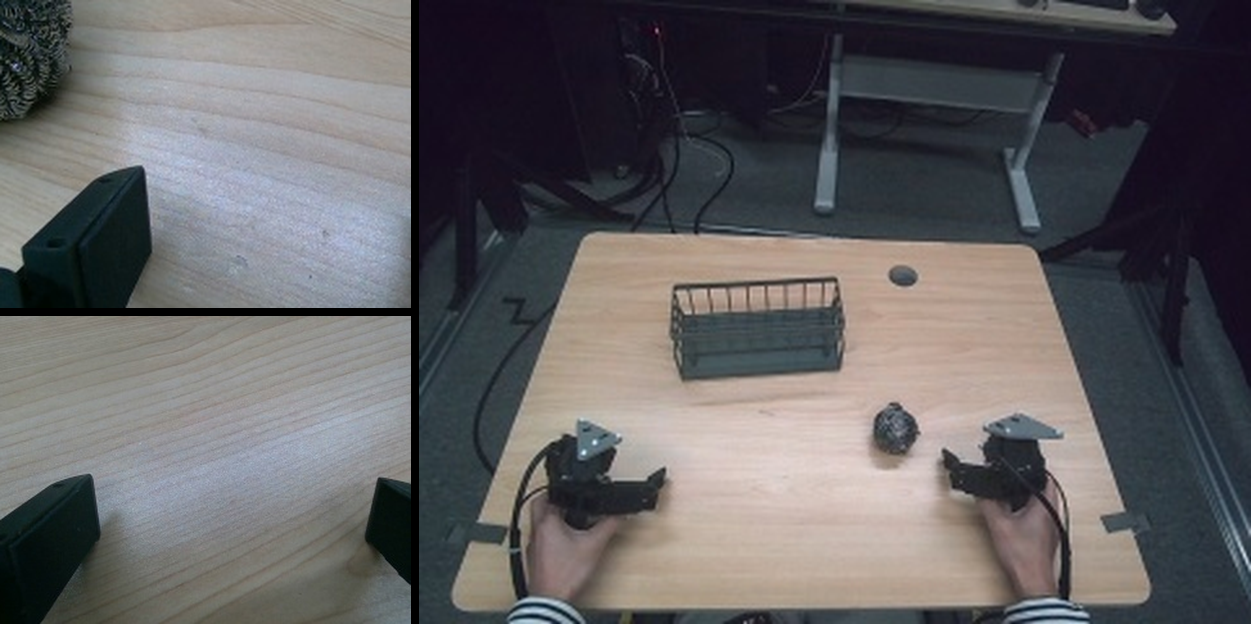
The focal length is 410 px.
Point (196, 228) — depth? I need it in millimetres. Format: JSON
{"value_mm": 108}
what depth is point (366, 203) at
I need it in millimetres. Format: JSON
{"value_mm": 105}
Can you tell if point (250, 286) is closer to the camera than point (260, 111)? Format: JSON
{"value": true}
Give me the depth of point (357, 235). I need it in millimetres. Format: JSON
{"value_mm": 101}
